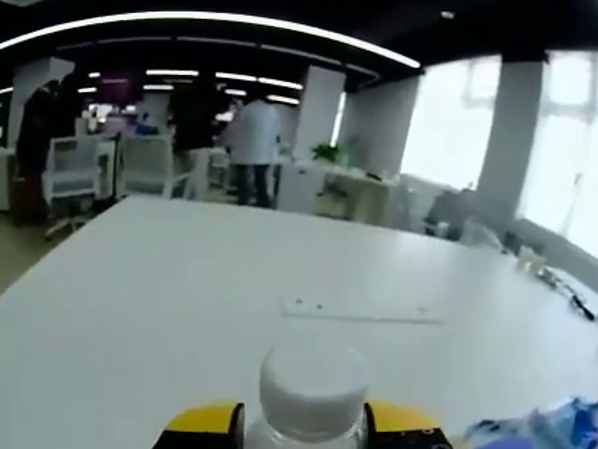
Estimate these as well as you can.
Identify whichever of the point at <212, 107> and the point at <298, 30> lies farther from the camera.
point at <298, 30>
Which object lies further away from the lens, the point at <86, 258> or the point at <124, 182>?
point at <124, 182>
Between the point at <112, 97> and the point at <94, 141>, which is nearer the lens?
point at <94, 141>
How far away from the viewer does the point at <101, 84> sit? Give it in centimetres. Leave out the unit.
249
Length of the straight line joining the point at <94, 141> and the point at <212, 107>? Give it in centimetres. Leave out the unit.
108
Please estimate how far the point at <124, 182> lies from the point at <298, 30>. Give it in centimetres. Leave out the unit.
348
